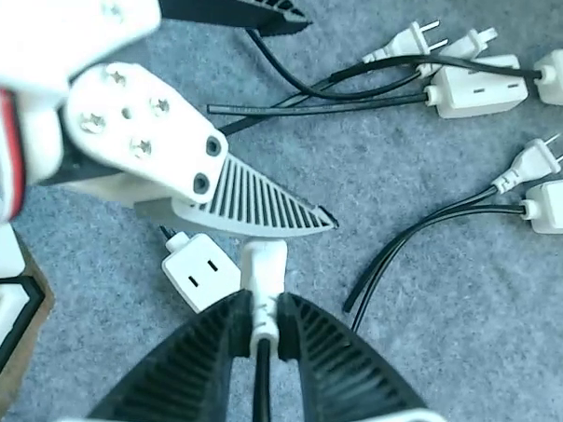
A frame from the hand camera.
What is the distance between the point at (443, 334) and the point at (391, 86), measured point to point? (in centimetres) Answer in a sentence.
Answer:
The real-world distance between the point at (443, 334) and the point at (391, 86) is approximately 14.8 centimeters.
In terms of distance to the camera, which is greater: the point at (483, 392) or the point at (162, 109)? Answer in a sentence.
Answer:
Between the point at (162, 109) and the point at (483, 392), the one that lies farther from the camera is the point at (483, 392).
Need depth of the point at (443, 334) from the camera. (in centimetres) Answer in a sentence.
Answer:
The picture puts the point at (443, 334) at a depth of 23.5 centimeters.
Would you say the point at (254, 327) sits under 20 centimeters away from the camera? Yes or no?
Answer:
Yes
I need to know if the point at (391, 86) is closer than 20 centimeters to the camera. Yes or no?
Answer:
No
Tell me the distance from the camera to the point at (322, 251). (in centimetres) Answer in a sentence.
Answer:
The point at (322, 251) is at a depth of 23.7 centimeters.
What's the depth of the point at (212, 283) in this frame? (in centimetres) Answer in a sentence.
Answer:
The range from the camera to the point at (212, 283) is 21.2 centimeters.
